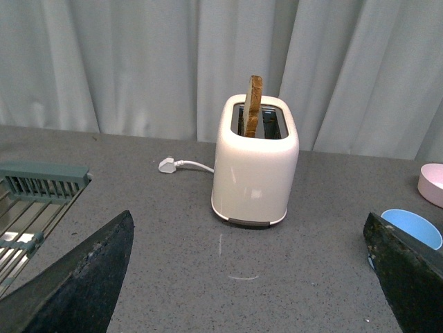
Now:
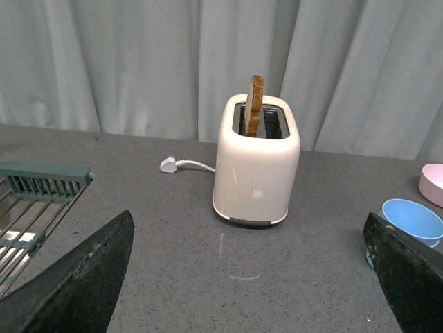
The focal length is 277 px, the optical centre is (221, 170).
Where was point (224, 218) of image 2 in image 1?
[223, 219]
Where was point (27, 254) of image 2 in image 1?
[25, 255]
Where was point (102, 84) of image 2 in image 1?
[101, 84]
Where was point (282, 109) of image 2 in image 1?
[281, 109]
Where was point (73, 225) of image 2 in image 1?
[72, 225]
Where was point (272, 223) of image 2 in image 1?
[271, 223]
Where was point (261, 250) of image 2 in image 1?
[260, 251]
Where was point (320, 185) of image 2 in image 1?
[319, 185]
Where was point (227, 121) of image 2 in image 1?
[225, 121]
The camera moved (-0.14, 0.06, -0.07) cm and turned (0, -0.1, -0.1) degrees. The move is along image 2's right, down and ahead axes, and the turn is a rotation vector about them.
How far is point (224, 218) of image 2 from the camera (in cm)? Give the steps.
In image 1: (223, 219)
Lens distortion: small
With the camera's turn undone = (223, 219) rotated by (0, 0.1, 0.1) degrees = (223, 219)
Shift in x = 223 - 224 = -1 px, too small to triangulate
Depth by eye: about 49.8 cm
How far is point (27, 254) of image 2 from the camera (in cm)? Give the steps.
In image 1: (25, 255)
Lens distortion: small
With the camera's turn undone = (25, 255) rotated by (0, 0.1, 0.1) degrees = (26, 255)
Shift in x = 26 - 27 = -1 px, too small to triangulate
Depth by eye: about 45.6 cm
